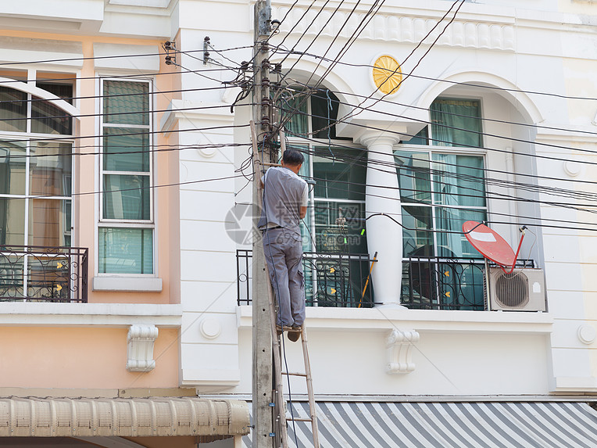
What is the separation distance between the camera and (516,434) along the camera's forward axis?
11.5 metres

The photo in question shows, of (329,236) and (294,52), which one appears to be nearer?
(294,52)

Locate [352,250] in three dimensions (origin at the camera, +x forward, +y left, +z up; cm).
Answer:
(1290, -70, -34)

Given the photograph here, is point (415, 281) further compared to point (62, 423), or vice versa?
point (415, 281)

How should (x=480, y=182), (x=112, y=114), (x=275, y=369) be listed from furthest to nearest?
1. (x=480, y=182)
2. (x=112, y=114)
3. (x=275, y=369)

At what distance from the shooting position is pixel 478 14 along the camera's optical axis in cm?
1300

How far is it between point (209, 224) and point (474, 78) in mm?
4034

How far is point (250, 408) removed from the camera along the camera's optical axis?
11177mm

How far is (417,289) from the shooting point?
12.8 meters

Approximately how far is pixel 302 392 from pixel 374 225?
2318mm

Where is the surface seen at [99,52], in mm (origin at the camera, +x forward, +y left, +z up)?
(12336, 2454, 2112)

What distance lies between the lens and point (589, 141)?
13.0 meters

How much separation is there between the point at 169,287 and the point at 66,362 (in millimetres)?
1523

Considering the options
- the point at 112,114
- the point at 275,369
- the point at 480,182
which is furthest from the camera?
the point at 480,182

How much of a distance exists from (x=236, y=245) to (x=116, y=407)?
2637 millimetres

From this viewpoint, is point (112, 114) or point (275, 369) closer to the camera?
point (275, 369)

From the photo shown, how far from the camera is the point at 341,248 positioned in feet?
42.2

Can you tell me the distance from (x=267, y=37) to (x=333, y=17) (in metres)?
3.36

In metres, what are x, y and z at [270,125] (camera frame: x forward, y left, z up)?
(9.20, 0.26, 0.91)

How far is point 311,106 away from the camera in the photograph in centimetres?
1317

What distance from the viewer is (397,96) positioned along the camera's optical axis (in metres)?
12.7

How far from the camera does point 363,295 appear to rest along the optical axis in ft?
40.9

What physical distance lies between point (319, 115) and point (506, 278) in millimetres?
3215
